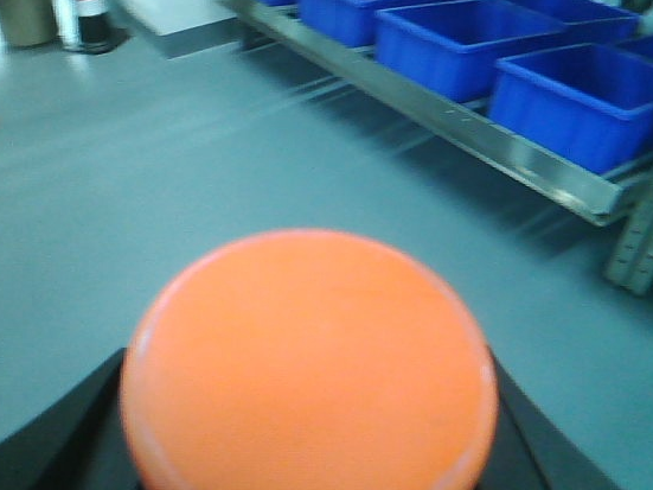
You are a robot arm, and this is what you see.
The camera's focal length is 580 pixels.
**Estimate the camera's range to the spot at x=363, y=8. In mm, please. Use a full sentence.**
The spot at x=363, y=8 has a depth from the camera of 1795 mm.

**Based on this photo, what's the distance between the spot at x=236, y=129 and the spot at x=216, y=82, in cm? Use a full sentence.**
As the crow flies, the spot at x=236, y=129 to the spot at x=216, y=82 is 38.7 cm.

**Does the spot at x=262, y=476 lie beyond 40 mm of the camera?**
Yes

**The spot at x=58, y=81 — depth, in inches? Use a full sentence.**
The depth of the spot at x=58, y=81 is 94.2 in.

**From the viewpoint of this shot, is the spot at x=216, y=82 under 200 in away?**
Yes

